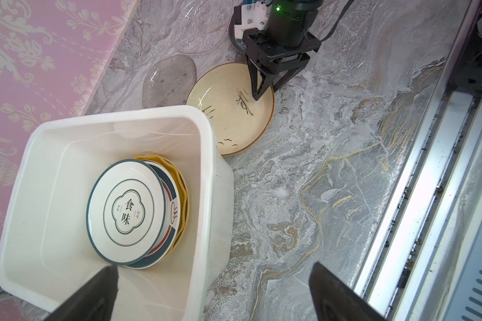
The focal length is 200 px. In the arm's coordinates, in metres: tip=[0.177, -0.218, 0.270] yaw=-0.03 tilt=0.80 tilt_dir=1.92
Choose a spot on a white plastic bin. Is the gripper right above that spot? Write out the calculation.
White plastic bin: pixel (49, 259)
Spot straight below the gripper: (267, 235)
Error right in the picture ≈ -0.339 m
Error up in the picture ≈ -0.033 m
Picture right, in the arm's axes = (cos(yaw), sin(yaw)) = (cos(-0.03), sin(-0.03)) = (1.000, -0.030)
Picture up, in the arm's axes = (-sin(yaw), cos(yaw)) = (0.030, 1.000)
Move = error right * picture right + error up * picture up = -0.339 * (1.000, -0.030) + (-0.033) * (0.030, 1.000) = (-0.340, -0.023) m
Target = tip + move = (0.177, -0.218) + (-0.340, -0.023) = (-0.163, -0.241) m
Length of the move = sqrt((-0.340)^2 + (-0.023)^2) = 0.341 m
Lined up (within 0.02 m)? 0.341 >= 0.02, so no
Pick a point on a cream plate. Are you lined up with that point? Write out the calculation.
Cream plate: pixel (239, 116)
Spot straight below the gripper: (267, 235)
Error right in the picture ≈ -0.035 m
Error up in the picture ≈ 0.207 m
Picture right, in the arm's axes = (cos(yaw), sin(yaw)) = (cos(-0.03), sin(-0.03)) = (1.000, -0.030)
Picture up, in the arm's axes = (-sin(yaw), cos(yaw)) = (0.030, 1.000)
Move = error right * picture right + error up * picture up = -0.035 * (1.000, -0.030) + 0.207 * (0.030, 1.000) = (-0.029, 0.208) m
Target = tip + move = (0.177, -0.218) + (-0.029, 0.208) = (0.148, -0.010) m
Length of the move = sqrt((-0.029)^2 + 0.208^2) = 0.210 m
Lined up (within 0.02 m)? 0.210 >= 0.02, so no
